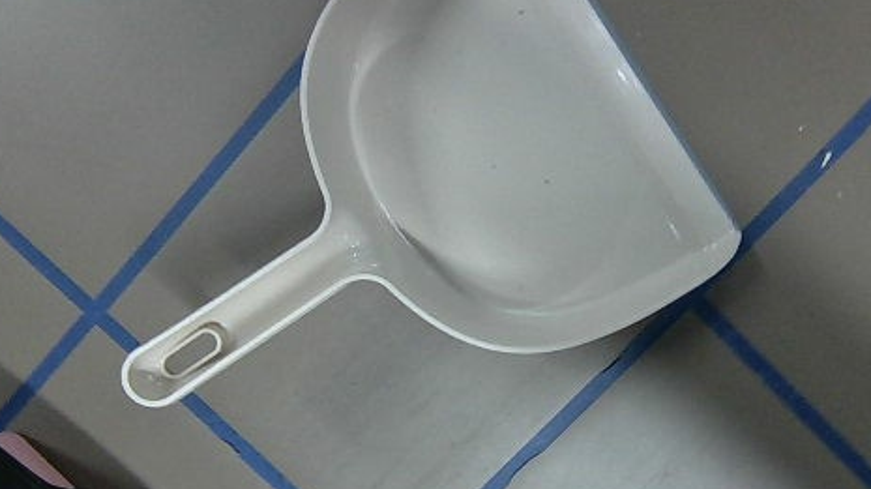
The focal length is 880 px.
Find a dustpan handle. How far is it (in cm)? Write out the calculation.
Location: (186, 355)
Endpoints: (128, 394), (358, 240)
Apparent size = √((358 − 128)² + (394 − 240)²) = 277 px
Actual size ≈ 12.9 cm
Distance = focal length × actual size ÷ apparent size = 880 × 12.9 ÷ 277 = 41.0 cm
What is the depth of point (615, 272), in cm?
47.2
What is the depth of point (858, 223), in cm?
46.5
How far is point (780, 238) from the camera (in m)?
0.47
